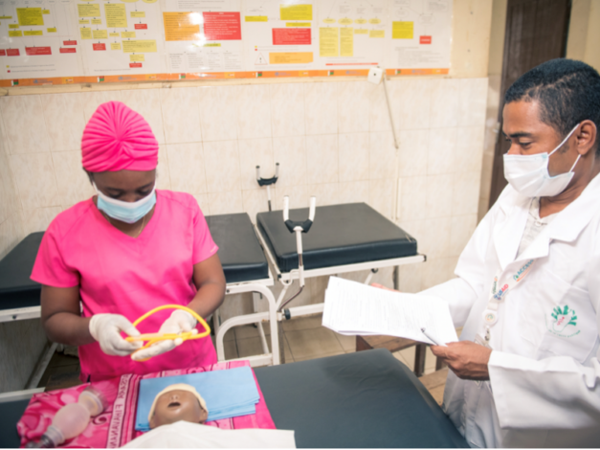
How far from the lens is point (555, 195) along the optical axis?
3.34 feet

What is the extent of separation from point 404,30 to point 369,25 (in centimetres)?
25

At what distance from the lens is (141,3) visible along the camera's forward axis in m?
2.21

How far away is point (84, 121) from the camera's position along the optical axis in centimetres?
231

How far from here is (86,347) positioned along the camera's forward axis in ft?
3.75

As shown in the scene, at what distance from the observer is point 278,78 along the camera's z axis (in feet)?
8.23

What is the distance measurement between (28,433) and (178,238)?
0.56 meters

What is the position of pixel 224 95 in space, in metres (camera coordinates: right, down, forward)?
(-0.47, -0.80, 2.45)

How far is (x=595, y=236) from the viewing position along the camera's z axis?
2.77ft

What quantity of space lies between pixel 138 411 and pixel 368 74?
2282 mm

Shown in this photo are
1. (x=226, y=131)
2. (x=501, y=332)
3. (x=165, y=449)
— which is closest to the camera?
(x=165, y=449)

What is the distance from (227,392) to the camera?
0.93 metres

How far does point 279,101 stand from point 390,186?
100cm

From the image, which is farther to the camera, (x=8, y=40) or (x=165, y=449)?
(x=8, y=40)

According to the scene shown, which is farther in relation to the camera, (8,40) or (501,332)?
(8,40)

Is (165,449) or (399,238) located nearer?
(165,449)

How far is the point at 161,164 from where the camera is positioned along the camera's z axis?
2.48m

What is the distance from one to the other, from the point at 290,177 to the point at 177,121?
2.62ft

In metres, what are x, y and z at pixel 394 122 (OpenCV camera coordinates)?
(0.66, -0.72, 2.74)

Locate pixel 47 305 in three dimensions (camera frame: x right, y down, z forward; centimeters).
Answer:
(-68, 22, 106)

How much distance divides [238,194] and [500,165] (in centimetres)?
225

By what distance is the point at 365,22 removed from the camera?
2517 millimetres

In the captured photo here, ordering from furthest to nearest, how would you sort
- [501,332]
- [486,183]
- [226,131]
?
[486,183]
[226,131]
[501,332]
